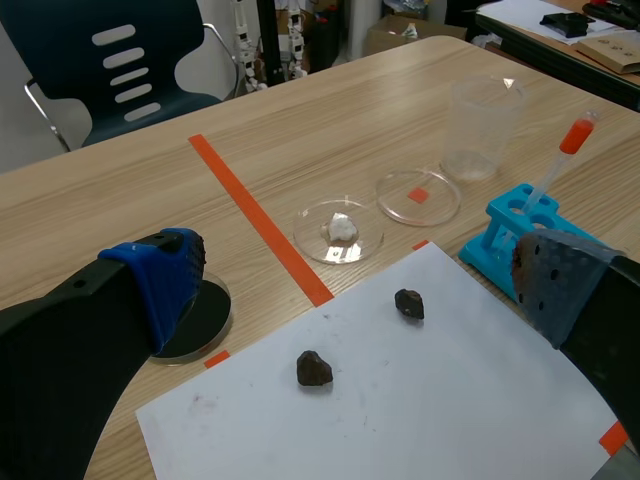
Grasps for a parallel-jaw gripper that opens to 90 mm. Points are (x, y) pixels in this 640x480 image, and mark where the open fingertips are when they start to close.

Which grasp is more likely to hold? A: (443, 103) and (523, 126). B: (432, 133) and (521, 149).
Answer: A

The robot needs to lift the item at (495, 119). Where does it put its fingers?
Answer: [[440, 106], [524, 122]]

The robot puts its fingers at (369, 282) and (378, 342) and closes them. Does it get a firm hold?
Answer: No

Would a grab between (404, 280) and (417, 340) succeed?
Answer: Yes

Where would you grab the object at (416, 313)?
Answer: [[382, 301], [436, 316]]

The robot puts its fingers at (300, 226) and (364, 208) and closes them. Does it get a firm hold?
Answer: No

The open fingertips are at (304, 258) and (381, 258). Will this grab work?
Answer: No

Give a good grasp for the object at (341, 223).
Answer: [[318, 229], [367, 230]]

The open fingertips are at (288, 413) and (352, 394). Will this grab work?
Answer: No

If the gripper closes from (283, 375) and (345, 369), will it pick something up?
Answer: Yes

